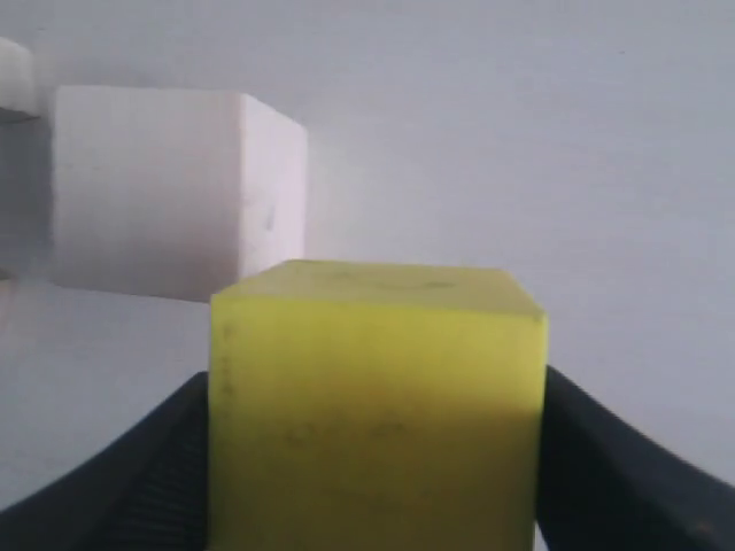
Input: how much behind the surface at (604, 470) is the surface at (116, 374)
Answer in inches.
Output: around 9.5 inches
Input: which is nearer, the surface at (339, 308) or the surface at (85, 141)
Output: the surface at (339, 308)
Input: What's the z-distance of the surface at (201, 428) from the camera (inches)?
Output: around 3.8 inches
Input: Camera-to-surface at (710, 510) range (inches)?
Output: around 2.5 inches
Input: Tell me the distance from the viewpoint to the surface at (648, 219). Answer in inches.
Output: around 10.1 inches
